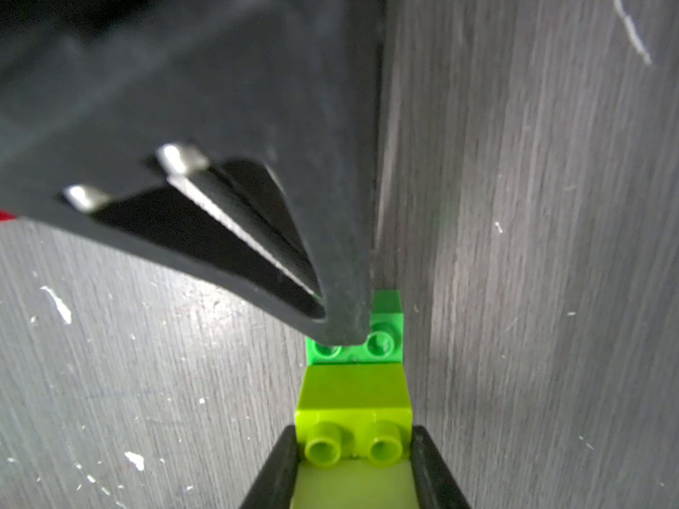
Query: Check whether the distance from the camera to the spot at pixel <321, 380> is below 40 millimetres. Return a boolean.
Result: false
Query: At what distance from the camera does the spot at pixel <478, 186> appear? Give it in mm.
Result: 96 millimetres
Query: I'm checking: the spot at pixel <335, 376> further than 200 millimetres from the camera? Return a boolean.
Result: false
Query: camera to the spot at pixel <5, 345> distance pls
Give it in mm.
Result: 140 millimetres
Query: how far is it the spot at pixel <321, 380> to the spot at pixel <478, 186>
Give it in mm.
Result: 76 millimetres
